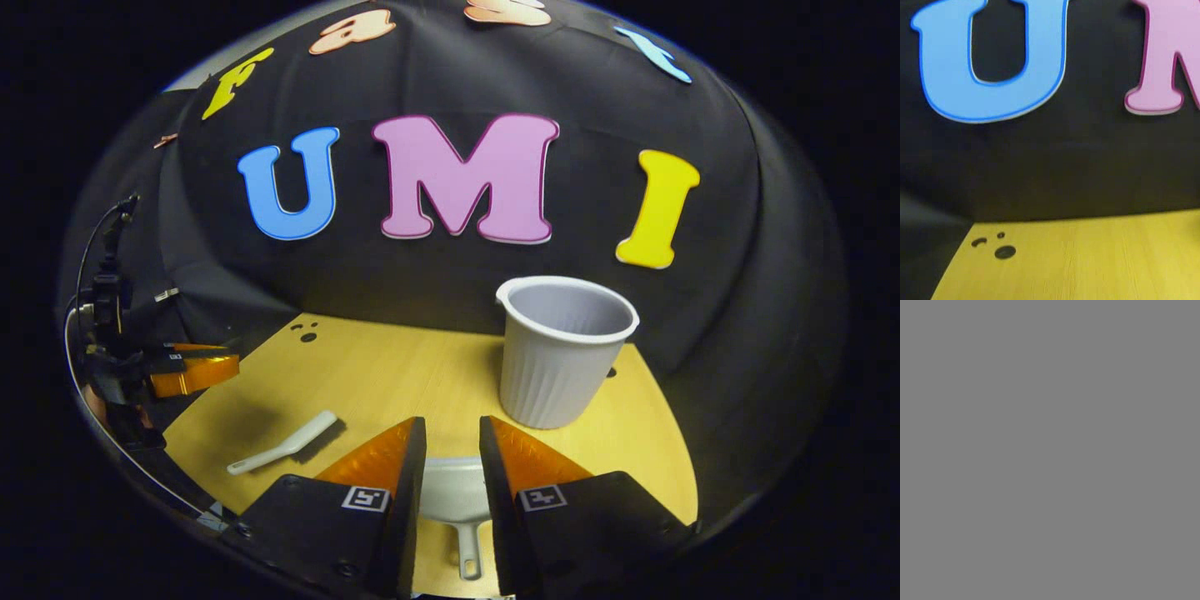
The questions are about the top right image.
[request] Is the surface at <1031, 127> nearer the camera than the surface at <1145, 37> is?
[reply] No
[request] In this photo, does the surface at <1115, 42> lie less than 0.64m from the point the shot was taken from?
[reply] Yes
[request] Depth reading at the surface at <1180, 120>?
[reply] 0.457m
[request] How far is the surface at <917, 162> from where the picture was taken?
[reply] 0.543m
[request] Where along the depth axis is the surface at <969, 161>, counting from the camera?
[reply] 0.538m
